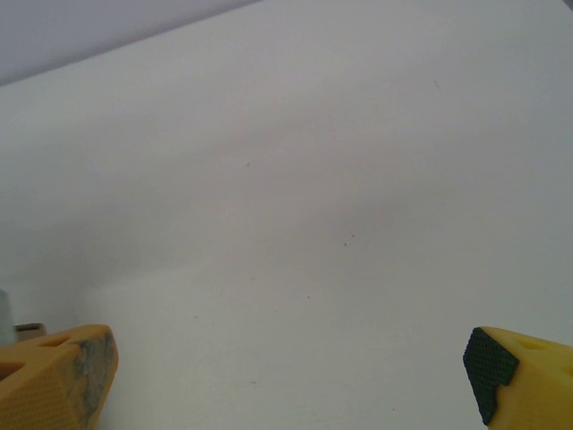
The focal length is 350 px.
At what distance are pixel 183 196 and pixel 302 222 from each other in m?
0.13

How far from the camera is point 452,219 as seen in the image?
0.29m

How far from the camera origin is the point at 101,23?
477 millimetres

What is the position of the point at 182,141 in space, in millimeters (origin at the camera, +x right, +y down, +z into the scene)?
(-119, -81, 391)

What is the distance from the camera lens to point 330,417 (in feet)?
0.79

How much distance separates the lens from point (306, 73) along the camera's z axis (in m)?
0.40

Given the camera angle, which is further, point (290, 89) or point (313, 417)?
point (290, 89)

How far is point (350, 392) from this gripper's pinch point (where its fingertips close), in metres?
0.18

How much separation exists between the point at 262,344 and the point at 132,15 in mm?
468

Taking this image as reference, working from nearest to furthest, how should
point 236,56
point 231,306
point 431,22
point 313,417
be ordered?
1. point 313,417
2. point 231,306
3. point 431,22
4. point 236,56

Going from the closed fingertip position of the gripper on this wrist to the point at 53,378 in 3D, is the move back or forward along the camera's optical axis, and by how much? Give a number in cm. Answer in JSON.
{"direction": "back", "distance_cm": 2.2}

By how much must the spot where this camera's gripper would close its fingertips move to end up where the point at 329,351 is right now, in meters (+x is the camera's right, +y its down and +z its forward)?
(0.029, 0.067, 0.168)

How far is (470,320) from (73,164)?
17.41 inches

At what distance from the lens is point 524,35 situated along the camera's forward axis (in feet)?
1.16

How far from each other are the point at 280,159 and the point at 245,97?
0.10 metres

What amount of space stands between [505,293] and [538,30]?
28.2 cm

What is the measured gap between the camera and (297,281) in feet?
0.95

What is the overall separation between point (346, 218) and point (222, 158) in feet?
0.49

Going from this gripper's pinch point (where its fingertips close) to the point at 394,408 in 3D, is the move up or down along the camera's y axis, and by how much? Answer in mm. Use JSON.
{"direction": "down", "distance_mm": 96}

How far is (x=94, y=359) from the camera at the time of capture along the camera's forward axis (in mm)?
86

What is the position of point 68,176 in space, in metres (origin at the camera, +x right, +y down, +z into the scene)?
(-0.258, -0.044, 0.406)

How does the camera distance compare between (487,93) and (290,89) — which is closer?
(487,93)

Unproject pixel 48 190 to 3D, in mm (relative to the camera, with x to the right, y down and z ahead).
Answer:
(-279, -28, 403)

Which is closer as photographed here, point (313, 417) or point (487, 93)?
point (313, 417)

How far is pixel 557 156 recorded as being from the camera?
0.953ft

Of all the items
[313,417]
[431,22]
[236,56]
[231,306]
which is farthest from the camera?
[236,56]

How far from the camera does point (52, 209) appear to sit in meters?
0.39
